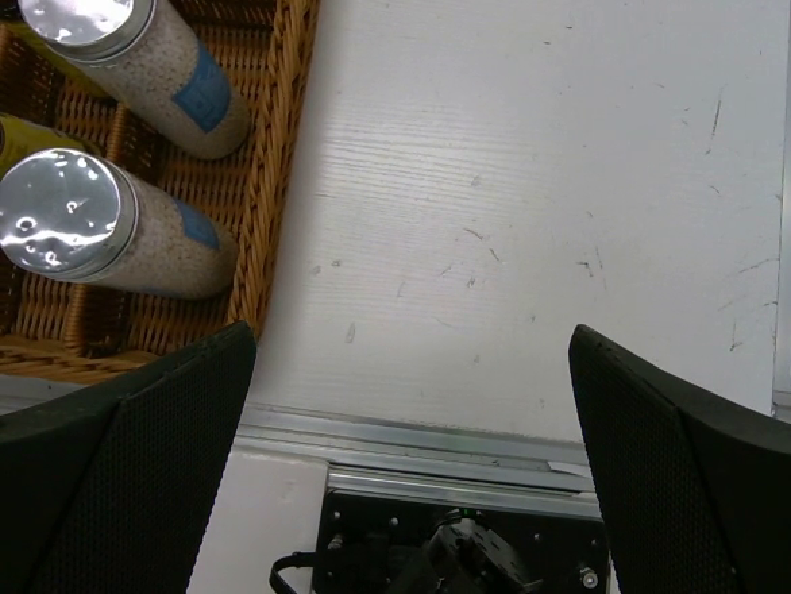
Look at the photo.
fingertips to the metal rail located at (x=446, y=439) ... 244 mm
